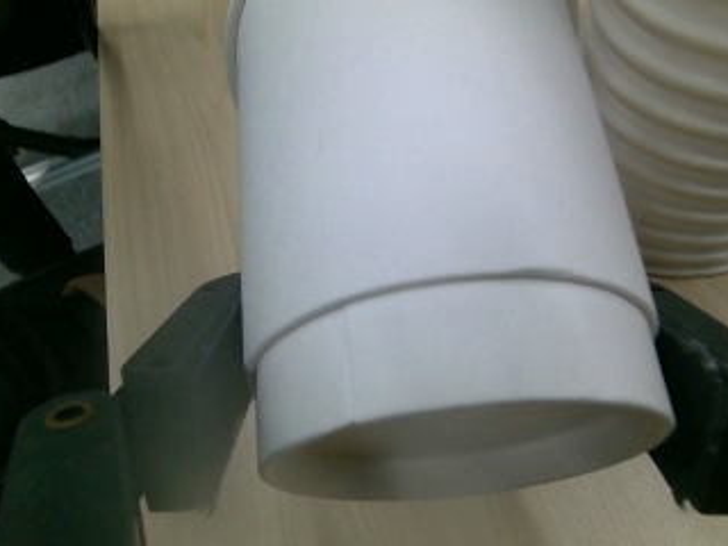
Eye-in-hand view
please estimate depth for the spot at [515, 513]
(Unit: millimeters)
152 mm
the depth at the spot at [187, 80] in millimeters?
300 mm
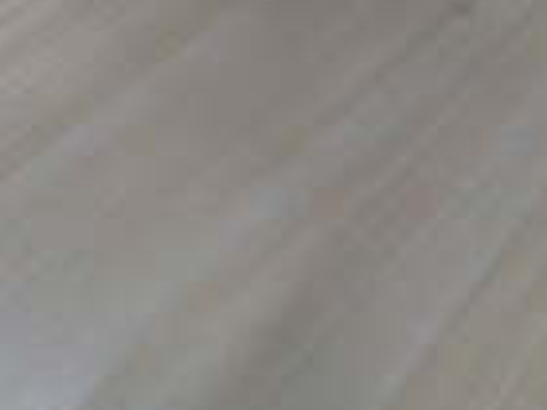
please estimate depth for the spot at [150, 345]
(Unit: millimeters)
147 mm
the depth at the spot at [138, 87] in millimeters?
183 mm
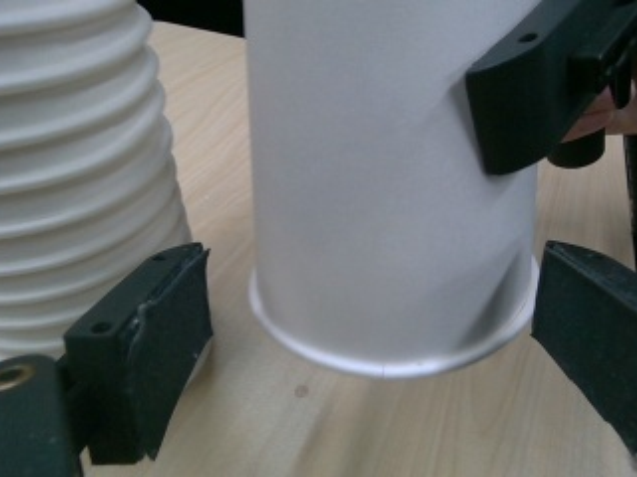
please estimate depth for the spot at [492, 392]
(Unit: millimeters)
204 mm
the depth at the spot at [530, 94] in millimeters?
79 mm
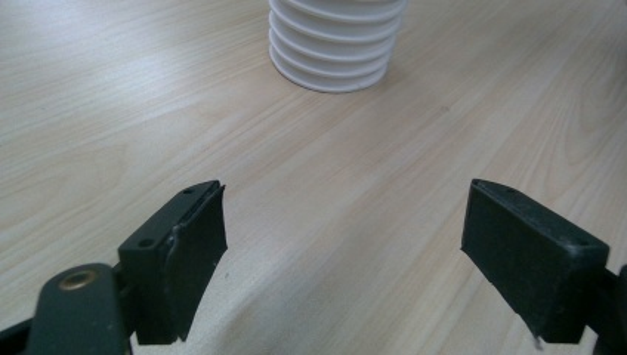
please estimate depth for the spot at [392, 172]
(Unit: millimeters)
179 mm
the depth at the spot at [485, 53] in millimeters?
271 mm
